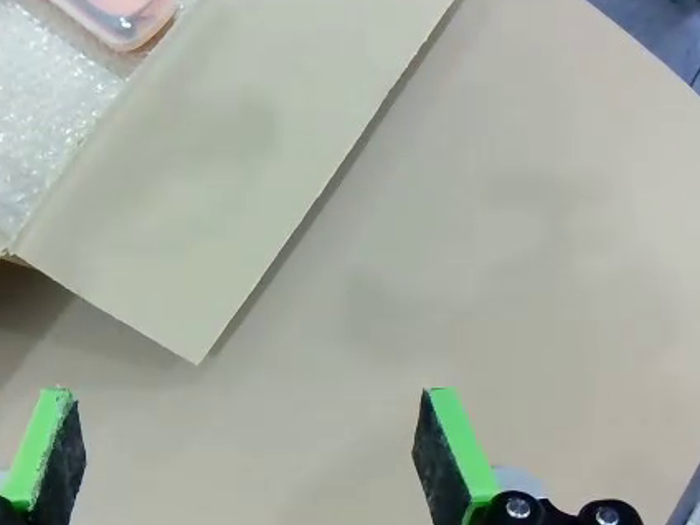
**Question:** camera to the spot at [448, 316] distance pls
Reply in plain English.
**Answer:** The estimated depth of the spot at [448, 316] from the camera is 0.379 m.

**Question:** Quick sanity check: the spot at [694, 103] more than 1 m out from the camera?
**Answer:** No.

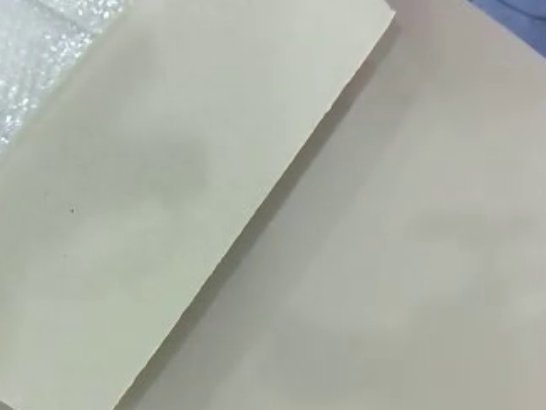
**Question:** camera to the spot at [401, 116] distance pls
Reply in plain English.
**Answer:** The estimated depth of the spot at [401, 116] from the camera is 0.416 m.

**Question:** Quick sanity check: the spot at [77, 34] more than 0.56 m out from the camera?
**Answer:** No.

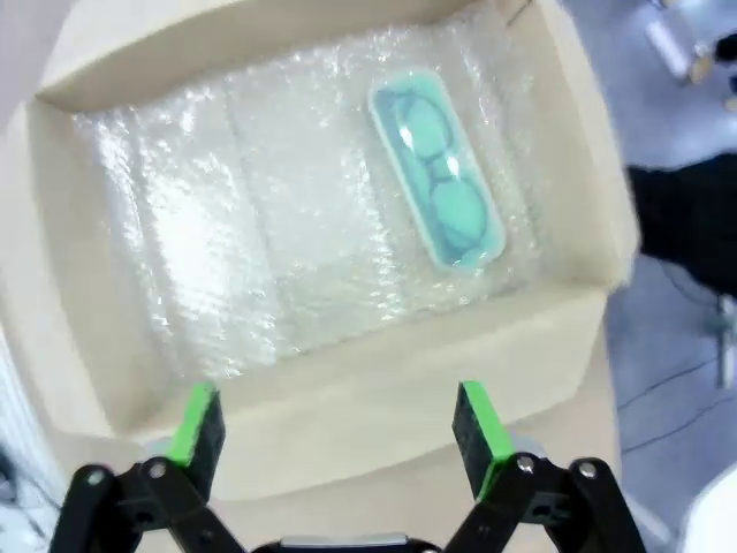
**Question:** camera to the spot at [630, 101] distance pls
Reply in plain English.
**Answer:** The estimated depth of the spot at [630, 101] from the camera is 1.224 m.

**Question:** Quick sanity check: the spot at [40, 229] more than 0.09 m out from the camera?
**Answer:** Yes.

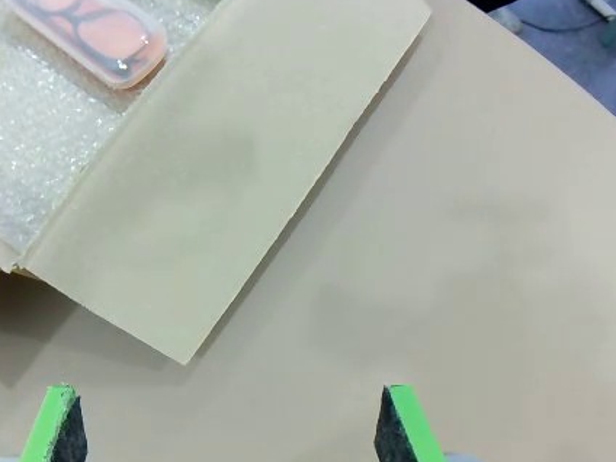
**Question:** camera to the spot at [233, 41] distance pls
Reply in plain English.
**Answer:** The estimated depth of the spot at [233, 41] from the camera is 0.304 m.

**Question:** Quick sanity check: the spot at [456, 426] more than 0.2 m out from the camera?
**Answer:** Yes.

